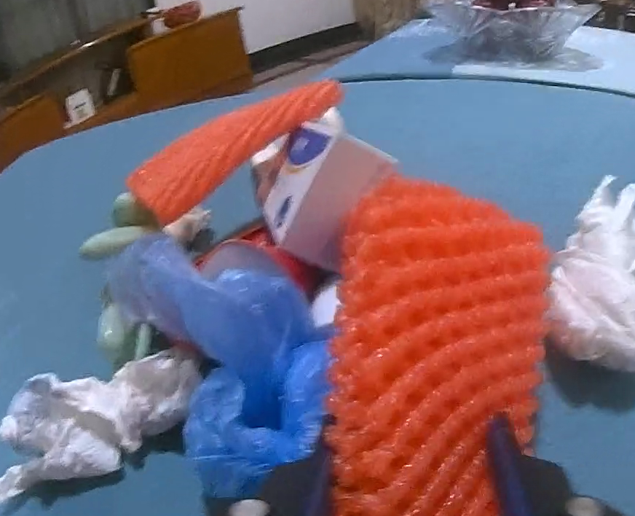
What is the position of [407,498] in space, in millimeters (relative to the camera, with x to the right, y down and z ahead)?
(18, 54, 89)

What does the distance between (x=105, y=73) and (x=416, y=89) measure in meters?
2.707

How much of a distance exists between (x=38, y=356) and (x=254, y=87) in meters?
2.912

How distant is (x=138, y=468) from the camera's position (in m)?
0.173

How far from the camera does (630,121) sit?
343mm

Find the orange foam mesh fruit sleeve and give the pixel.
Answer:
[438,368]

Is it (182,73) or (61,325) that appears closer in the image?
(61,325)

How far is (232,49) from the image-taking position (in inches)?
107.54

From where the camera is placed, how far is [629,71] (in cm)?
48.4

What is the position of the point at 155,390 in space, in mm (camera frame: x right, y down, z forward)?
(-71, 53, 176)

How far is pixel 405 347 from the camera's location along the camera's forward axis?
10.5 centimetres

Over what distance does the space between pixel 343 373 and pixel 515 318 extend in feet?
0.174

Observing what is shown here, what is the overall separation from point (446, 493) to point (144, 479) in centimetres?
13.8

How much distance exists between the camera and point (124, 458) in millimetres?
179

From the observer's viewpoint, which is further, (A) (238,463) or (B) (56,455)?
(B) (56,455)

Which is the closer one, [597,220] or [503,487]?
[503,487]

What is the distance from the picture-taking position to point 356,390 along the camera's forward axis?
3.96 inches

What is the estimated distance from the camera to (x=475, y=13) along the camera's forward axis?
19.92 inches
